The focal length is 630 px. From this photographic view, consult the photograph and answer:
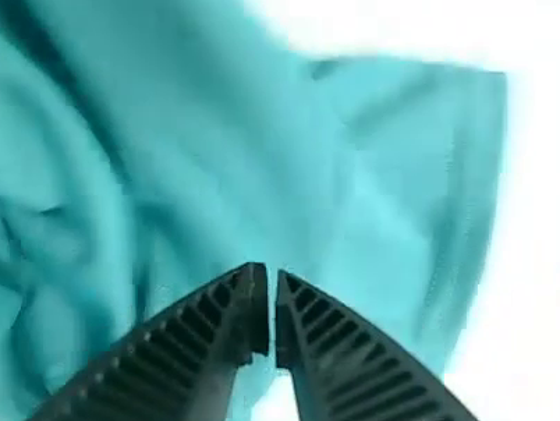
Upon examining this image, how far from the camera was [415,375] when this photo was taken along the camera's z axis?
0.318ft

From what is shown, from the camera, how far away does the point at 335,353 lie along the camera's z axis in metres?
0.10

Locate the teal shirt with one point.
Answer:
[53,140]

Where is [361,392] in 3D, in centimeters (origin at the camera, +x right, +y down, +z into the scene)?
(1.2, 2.7, 9.4)

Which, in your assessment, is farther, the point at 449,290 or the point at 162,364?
the point at 449,290

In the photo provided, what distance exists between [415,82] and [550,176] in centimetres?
6.1

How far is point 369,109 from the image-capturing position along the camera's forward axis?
205 mm

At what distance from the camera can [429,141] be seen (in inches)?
8.27

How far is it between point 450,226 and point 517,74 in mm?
58

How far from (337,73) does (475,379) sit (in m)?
0.12

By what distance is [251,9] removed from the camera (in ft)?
0.64

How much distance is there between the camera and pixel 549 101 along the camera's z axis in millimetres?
218

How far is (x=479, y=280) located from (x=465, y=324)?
16mm

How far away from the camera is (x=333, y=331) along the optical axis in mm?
110

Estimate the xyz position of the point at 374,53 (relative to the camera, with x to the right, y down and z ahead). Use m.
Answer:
(0.031, -0.052, 0.205)

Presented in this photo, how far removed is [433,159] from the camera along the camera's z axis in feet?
0.69

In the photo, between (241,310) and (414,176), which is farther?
(414,176)
